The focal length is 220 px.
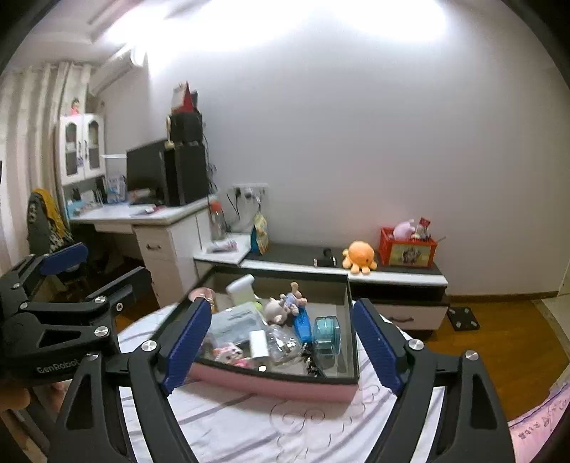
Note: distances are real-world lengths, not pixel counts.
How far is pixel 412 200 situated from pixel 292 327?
3.964 ft

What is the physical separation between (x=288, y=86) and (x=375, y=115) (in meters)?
0.549

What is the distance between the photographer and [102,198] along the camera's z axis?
176.5cm

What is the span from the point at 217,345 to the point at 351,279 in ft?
2.868

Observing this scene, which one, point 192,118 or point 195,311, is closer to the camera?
point 195,311

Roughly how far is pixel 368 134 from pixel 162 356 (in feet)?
4.413

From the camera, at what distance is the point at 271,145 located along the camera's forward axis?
125.2 centimetres

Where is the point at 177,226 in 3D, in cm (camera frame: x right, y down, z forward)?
(-54.7, -9.4, 108.6)

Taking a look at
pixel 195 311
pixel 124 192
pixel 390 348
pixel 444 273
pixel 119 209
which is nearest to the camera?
pixel 390 348

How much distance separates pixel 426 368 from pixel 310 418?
0.701 ft

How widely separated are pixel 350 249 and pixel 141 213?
4.057ft

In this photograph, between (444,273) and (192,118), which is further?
(444,273)

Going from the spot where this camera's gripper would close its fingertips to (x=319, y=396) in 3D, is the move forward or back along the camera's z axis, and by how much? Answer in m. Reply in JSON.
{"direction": "forward", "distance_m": 0.084}

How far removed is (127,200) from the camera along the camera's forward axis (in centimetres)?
167.3

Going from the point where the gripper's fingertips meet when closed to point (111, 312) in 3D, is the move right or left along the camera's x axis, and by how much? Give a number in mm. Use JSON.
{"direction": "left", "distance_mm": 91}

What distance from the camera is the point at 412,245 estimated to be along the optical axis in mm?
1056

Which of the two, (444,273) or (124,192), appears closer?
(444,273)

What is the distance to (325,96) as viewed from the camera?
105.8 centimetres

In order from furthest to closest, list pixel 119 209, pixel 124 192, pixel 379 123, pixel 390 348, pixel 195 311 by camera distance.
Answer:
pixel 124 192
pixel 119 209
pixel 379 123
pixel 195 311
pixel 390 348

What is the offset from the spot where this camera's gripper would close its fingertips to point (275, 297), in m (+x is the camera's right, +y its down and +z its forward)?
(-0.010, 0.069, 0.299)

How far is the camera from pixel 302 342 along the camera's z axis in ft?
1.001

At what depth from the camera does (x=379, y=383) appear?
23.3cm

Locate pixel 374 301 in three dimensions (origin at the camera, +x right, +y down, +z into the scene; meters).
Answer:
(0.484, 0.292, 1.030)

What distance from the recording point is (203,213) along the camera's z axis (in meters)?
1.317

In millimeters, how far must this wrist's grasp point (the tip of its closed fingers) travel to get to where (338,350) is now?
194

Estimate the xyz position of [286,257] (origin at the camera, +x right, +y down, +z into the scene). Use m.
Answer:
(0.039, 0.076, 1.282)

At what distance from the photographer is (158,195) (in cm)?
146.3
